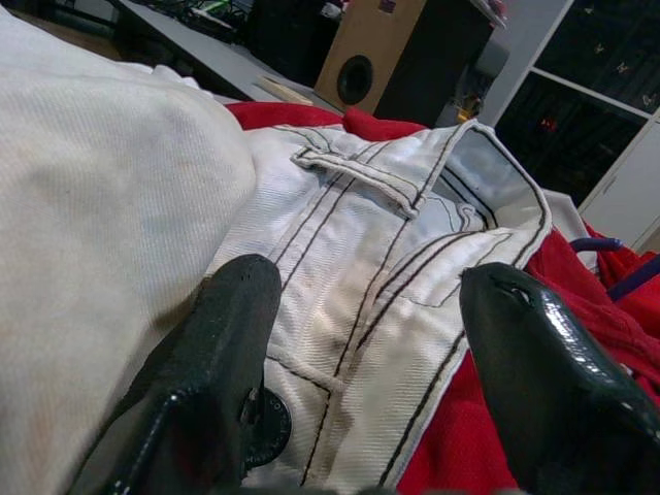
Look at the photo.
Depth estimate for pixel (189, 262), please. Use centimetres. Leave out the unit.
9.2
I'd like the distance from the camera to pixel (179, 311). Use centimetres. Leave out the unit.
8.9
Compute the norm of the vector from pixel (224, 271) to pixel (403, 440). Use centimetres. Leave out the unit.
5.3
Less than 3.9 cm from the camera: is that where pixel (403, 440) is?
nope
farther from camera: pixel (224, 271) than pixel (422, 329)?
nope
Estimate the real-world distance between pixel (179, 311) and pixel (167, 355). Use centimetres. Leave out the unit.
2.7
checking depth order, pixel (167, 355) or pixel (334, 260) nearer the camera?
pixel (167, 355)
